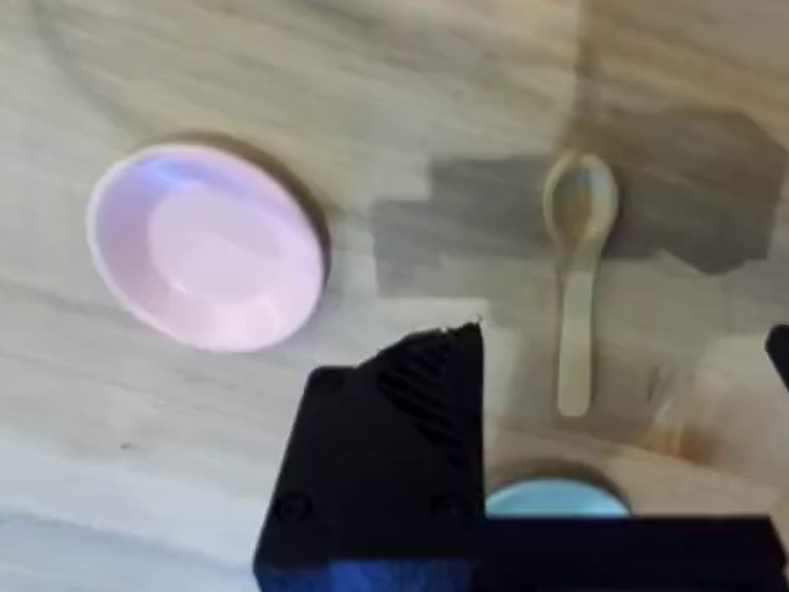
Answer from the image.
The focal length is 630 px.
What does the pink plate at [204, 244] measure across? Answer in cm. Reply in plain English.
Side to side, the width of the pink plate at [204, 244] is about 7.9 cm.
